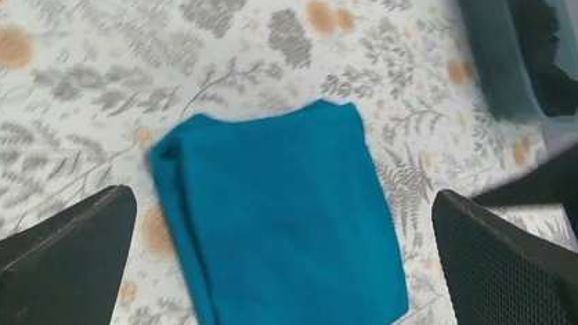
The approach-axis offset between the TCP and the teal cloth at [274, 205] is 153 mm.
